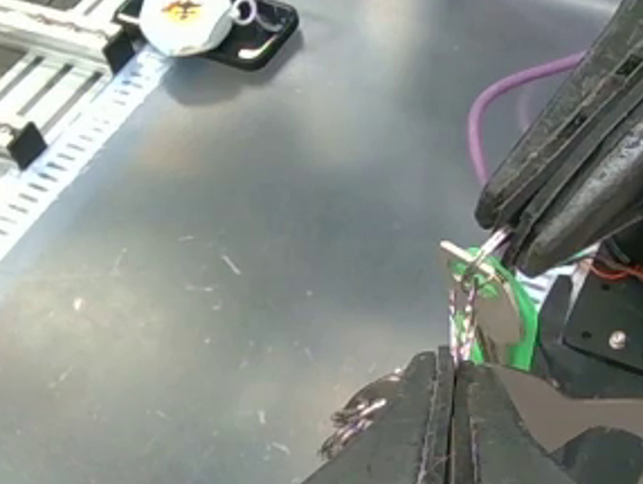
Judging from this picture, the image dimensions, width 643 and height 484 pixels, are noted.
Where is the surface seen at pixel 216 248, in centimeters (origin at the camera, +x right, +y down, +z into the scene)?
(-7.0, 0.5, 63.3)

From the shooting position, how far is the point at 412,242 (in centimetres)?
61.2

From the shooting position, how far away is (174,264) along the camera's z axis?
0.630m

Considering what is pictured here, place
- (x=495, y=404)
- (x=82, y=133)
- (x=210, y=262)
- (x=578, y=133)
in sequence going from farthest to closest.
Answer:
(x=82, y=133) > (x=210, y=262) > (x=578, y=133) > (x=495, y=404)

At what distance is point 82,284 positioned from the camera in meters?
0.631

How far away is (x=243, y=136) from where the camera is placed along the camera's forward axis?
698mm

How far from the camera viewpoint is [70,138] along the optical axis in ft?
2.377

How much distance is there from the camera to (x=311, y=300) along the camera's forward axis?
1.946 feet

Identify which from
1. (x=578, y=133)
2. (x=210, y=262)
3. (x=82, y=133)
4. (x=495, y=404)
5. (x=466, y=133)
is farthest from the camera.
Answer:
(x=82, y=133)

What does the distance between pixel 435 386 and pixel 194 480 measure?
16.88 inches

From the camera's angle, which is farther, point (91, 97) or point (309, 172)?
point (91, 97)

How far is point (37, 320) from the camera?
618 millimetres

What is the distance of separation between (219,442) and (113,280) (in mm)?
151

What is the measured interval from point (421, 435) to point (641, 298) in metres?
0.483

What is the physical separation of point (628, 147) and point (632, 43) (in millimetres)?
18

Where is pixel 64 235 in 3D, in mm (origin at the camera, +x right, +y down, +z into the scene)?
(-179, -4, 662)

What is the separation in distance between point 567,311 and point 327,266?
16.6 centimetres

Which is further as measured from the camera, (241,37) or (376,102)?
(241,37)

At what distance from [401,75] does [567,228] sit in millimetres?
584

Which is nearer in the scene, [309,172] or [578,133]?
[578,133]

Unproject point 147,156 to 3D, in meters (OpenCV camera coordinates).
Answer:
(-0.129, -0.064, 0.700)

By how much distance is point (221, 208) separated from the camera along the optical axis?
656 mm

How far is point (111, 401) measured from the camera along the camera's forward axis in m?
0.570
